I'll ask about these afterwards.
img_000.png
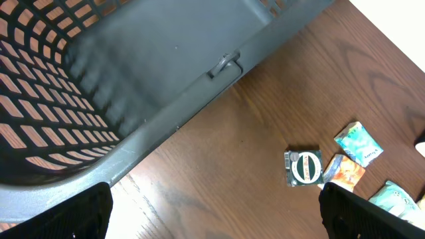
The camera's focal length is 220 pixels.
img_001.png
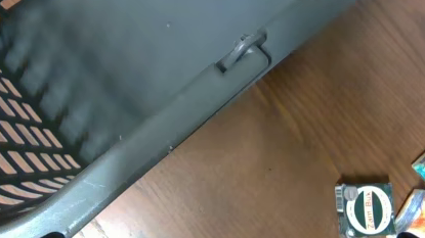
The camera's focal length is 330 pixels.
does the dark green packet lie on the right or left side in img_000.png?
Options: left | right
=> right
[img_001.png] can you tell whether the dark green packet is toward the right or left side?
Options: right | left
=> right
